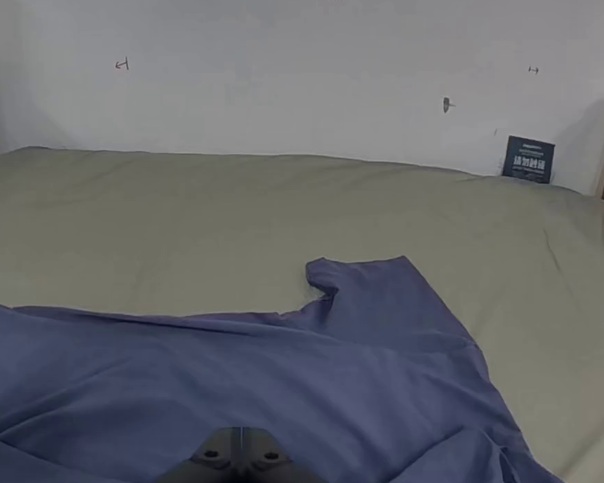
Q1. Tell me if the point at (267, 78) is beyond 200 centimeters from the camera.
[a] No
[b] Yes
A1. a

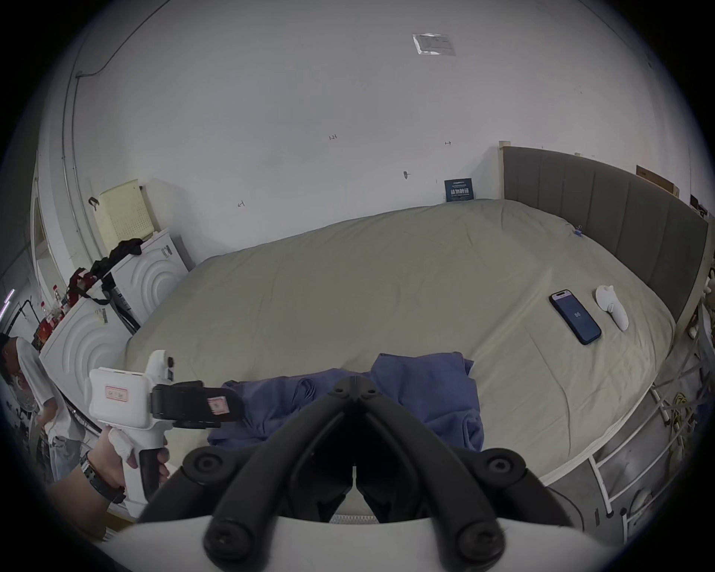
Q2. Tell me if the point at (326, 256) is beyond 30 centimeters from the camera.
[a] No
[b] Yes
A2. b

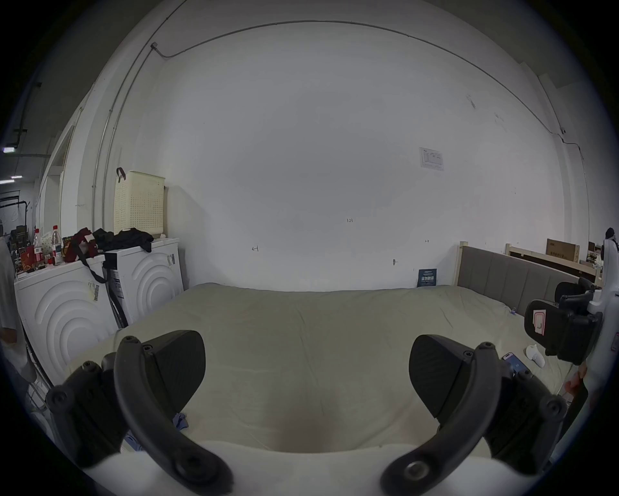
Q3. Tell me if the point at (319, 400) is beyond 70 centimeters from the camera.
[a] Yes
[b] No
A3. b

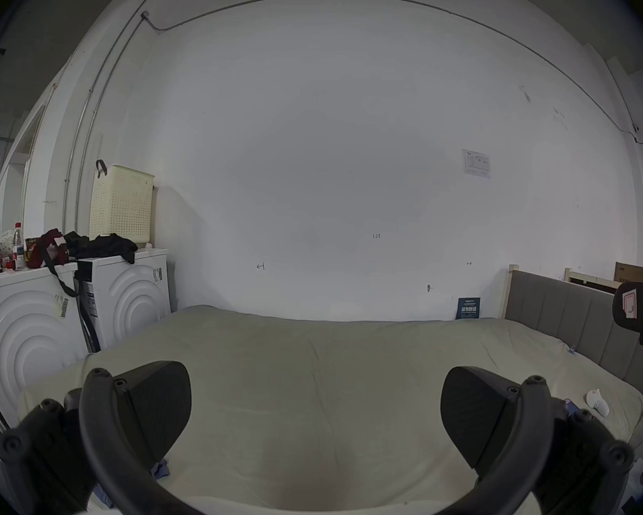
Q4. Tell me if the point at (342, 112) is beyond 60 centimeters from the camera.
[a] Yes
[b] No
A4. a

